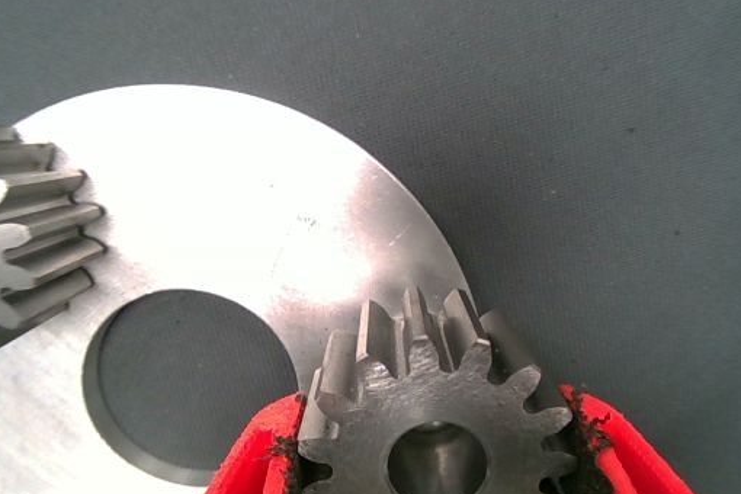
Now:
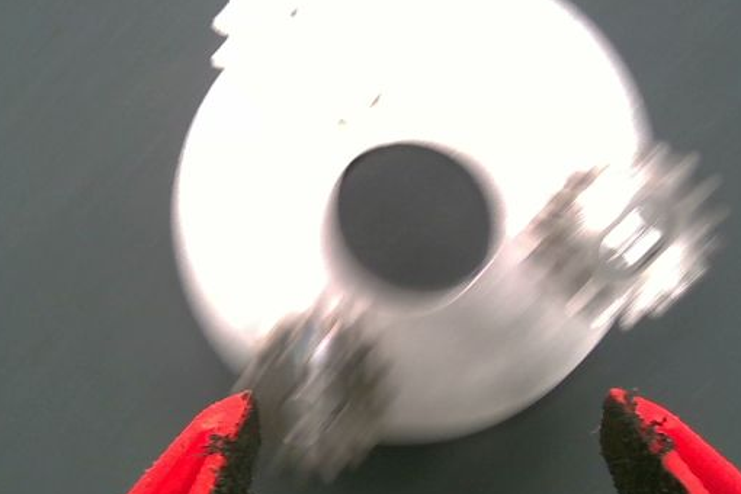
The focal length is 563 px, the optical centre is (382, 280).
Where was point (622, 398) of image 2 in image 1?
on the gripper
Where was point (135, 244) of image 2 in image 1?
out of view
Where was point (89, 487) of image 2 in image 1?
out of view
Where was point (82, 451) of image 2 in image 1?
out of view
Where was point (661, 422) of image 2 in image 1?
on the gripper
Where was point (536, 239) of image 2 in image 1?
hidden
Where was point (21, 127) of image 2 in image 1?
out of view
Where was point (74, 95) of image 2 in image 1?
out of view
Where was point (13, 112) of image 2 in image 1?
out of view
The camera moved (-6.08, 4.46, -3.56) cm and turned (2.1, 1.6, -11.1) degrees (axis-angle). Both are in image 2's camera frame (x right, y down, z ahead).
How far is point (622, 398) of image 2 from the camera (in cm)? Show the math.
In image 1: it moves with the camera, so can't triangulate
Depth by eye ≈ 9.1 cm
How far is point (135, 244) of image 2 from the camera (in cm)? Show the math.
In image 1: out of view, so can't triangulate
Depth by eye ≈ 17.3 cm
